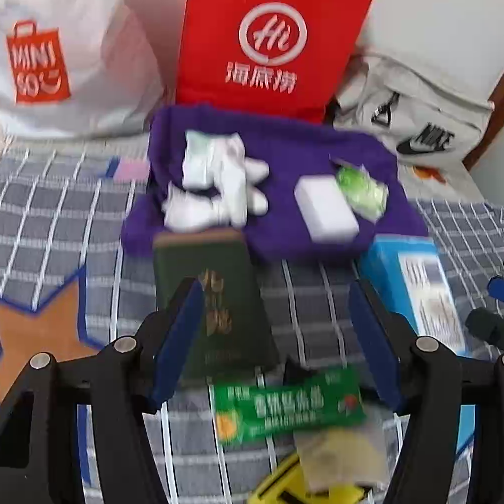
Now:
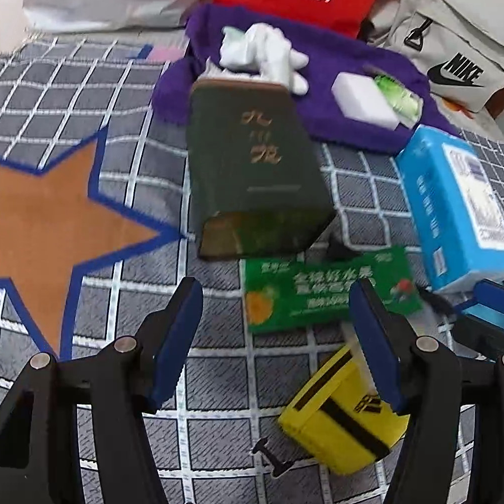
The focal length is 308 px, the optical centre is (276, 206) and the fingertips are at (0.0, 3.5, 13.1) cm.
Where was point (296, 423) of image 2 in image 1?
out of view
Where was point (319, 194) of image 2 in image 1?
[267, 353]
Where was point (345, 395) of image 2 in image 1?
[297, 487]
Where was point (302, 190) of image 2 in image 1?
[251, 354]
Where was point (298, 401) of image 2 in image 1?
[262, 491]
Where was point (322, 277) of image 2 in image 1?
[277, 399]
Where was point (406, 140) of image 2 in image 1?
[366, 247]
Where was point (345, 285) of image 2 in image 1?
[297, 404]
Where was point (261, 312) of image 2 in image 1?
[229, 429]
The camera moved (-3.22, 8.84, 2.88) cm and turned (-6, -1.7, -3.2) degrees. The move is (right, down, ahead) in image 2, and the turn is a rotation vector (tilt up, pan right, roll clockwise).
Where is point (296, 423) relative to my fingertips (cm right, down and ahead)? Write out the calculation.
Same point in image 1: out of view, so can't triangulate
Estimated depth: about 14.5 cm
Right of the camera: about 1.2 cm
Down from the camera: about 12.5 cm
Offset = (right, down, depth) - fingertips = (1.2, 12.5, 14.5) - (0.0, 3.5, 13.1) = (1.2, 9.0, 1.4) cm
Between the fingers? no
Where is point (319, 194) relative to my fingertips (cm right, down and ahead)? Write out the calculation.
Same point in image 1: (267, 353)
Lens distortion: too large to triangulate
Estimated depth: about 17.9 cm
Right of the camera = (x - centre x) * depth / focal length = (319 - 276) * 17.9 / 308 = 2.5 cm
Down from the camera = (y - centre y) * depth / focal length = (194 - 206) * 17.9 / 308 = -0.7 cm
Offset = (right, down, depth) - fingertips = (2.5, -0.7, 17.9) - (0.0, 3.5, 13.1) = (2.5, -4.2, 4.8) cm
Between the fingers? no
